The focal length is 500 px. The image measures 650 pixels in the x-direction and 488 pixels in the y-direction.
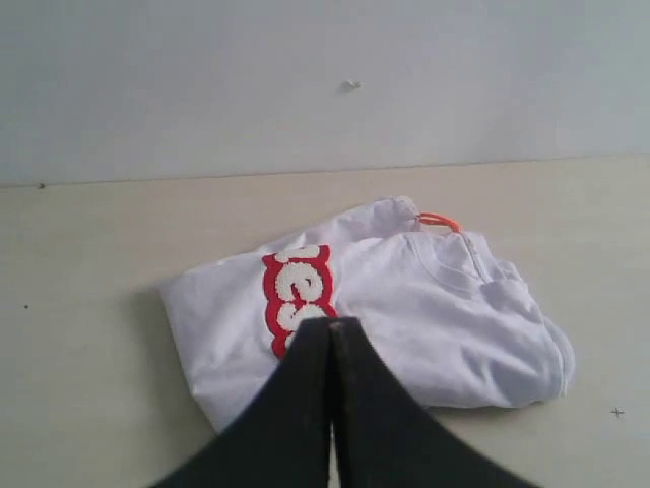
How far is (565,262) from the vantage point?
57.0cm

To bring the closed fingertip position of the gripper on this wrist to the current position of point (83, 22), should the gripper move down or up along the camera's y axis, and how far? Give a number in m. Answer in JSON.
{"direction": "up", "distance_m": 0.233}

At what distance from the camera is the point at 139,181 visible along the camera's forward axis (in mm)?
654

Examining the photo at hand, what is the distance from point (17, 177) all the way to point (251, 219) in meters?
0.29

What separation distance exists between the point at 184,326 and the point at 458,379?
0.24 m

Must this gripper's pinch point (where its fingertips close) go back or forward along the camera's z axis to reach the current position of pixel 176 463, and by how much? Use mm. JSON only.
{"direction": "forward", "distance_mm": 254}

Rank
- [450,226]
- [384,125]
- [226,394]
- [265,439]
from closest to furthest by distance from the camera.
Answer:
[265,439] → [226,394] → [450,226] → [384,125]

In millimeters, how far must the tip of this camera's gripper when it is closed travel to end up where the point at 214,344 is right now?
329

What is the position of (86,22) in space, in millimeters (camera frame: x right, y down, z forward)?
(-240, -201, 512)

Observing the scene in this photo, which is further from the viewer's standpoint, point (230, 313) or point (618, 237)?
point (618, 237)

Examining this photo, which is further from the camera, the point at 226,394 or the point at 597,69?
the point at 597,69

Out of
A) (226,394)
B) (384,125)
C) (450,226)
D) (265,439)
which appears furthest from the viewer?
(384,125)

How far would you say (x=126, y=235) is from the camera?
0.57 m

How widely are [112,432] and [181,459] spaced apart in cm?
6.0

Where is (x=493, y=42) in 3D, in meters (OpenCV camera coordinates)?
(0.203, -0.214, 0.603)

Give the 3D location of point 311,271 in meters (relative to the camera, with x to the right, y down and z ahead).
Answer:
(-0.012, 0.049, 0.483)

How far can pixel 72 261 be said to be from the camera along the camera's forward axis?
1.752ft

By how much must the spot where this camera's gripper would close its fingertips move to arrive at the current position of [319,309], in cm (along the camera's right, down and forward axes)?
(-0.5, 5.2, 35.3)

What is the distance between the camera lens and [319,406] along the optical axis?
0.261ft

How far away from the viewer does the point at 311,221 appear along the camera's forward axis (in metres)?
0.61

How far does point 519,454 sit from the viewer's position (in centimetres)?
39.3

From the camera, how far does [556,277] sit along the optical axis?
552mm

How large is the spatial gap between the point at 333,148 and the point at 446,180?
0.16 m

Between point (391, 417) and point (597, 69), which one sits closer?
point (391, 417)

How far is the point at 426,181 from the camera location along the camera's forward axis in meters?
0.69

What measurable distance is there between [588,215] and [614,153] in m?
0.18

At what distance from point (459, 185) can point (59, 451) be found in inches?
21.25
